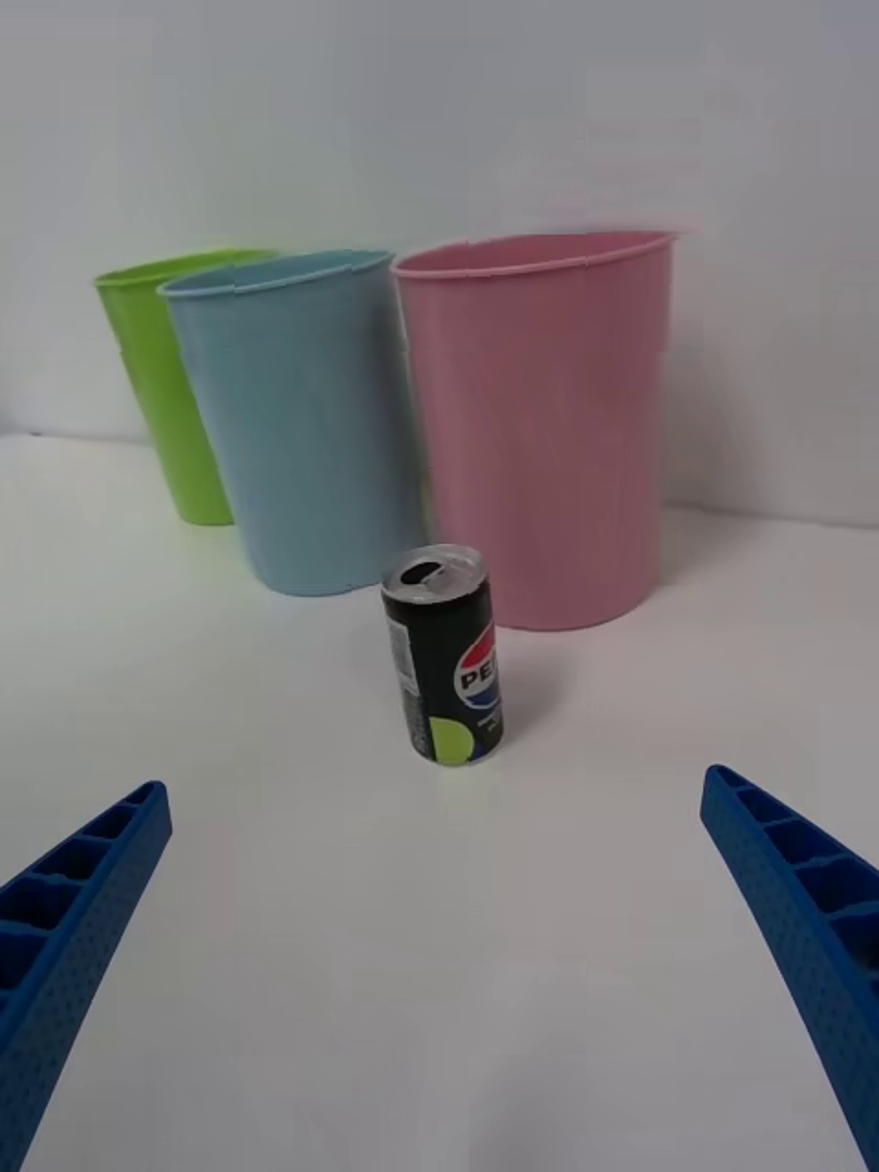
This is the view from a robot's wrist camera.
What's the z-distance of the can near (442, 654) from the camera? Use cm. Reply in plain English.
The estimated depth of the can near (442, 654) from the camera is 33.7 cm.

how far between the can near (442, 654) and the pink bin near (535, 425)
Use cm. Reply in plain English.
From the can near (442, 654) to the pink bin near (535, 425) it is 14.3 cm.

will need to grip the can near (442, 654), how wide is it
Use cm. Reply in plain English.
A gripper closing on the can near (442, 654) needs an opening of about 5.0 cm.

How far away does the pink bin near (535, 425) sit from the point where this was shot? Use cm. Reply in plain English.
The pink bin near (535, 425) lies at roughly 39.5 cm from the camera.

